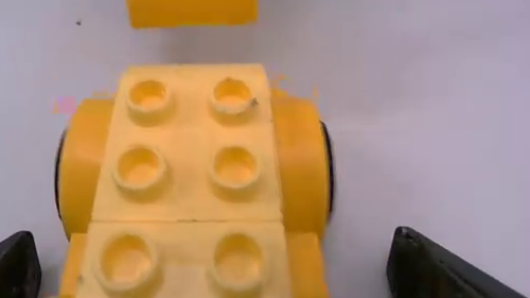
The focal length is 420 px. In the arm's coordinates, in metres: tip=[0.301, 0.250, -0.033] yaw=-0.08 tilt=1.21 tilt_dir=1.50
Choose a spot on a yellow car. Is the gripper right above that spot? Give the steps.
Yellow car: at (183, 203)
Going straight down, the gripper lands at: (215, 253)
Offset right in the picture: about -0.005 m
Offset up in the picture: about -0.004 m
Picture right, in the arm's axes = (cos(yaw), sin(yaw)) = (cos(-0.08), sin(-0.08)) = (0.997, -0.080)
Picture up, in the arm's axes = (-sin(yaw), cos(yaw)) = (0.080, 0.997)
Move = offset right * picture right + offset up * picture up = -0.005 * (0.997, -0.080) + (-0.004) * (0.080, 0.997) = (-0.005, -0.004) m
New position = tip + move = (0.301, 0.250) + (-0.005, -0.004) = (0.296, 0.246) m
Distance to move = sqrt((-0.005)^2 + (-0.004)^2) = 0.006 m
Lined up (within 0.02 m)? 0.006 < 0.02, so yes
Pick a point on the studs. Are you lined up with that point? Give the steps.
Studs: at (235, 168)
Going straight down, the gripper lands at: (215, 253)
Offset right in the picture: about 0.005 m
Offset up in the picture: about 0.003 m
Picture right, in the arm's axes = (cos(yaw), sin(yaw)) = (cos(-0.08), sin(-0.08)) = (0.997, -0.080)
Picture up, in the arm's axes = (-sin(yaw), cos(yaw)) = (0.080, 0.997)
Move = offset right * picture right + offset up * picture up = 0.005 * (0.997, -0.080) + 0.003 * (0.080, 0.997) = (0.005, 0.003) m
New position = tip + move = (0.301, 0.250) + (0.005, 0.003) = (0.306, 0.253) m
Distance to move = sqrt(0.005^2 + 0.003^2) = 0.006 m
Lined up (within 0.02 m)? 0.006 < 0.02, so yes
